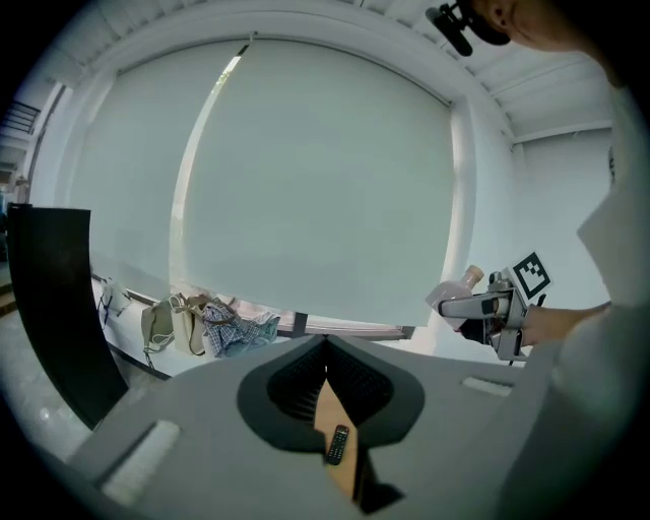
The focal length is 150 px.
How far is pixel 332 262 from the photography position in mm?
848

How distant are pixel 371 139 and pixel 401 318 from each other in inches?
46.21

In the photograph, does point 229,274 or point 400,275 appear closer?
point 229,274

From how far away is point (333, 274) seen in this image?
859mm

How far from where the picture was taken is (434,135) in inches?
31.54

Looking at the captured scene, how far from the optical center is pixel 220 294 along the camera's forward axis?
811 mm

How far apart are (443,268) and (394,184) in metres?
0.684

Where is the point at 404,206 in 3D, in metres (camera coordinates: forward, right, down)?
(0.847, 0.486, -0.317)

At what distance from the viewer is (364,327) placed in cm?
117.6

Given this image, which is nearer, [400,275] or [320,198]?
[320,198]

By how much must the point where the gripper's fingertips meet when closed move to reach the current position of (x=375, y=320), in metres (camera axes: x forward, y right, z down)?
(0.820, 0.319, 0.351)

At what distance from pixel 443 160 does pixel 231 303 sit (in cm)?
170.7

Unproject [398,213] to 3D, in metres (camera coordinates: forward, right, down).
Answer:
(0.849, 0.442, -0.270)

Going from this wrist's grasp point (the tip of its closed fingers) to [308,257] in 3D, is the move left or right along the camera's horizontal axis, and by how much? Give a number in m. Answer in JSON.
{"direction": "left", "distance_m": 0.100}

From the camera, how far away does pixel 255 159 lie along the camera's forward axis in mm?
707

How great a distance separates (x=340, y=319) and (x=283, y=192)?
806mm

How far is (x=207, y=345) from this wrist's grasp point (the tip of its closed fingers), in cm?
68.6

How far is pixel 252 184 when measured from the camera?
2.395 ft

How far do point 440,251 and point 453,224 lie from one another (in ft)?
0.796

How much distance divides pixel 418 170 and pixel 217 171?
1223 mm

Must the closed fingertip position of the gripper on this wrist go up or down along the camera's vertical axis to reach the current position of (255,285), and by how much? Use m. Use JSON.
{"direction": "down", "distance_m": 0.104}

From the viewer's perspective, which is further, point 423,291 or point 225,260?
point 423,291

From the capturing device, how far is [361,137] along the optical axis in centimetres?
75.8

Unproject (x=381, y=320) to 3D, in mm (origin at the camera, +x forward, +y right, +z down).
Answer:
(935, 371, 409)

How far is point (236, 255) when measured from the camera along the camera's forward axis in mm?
785
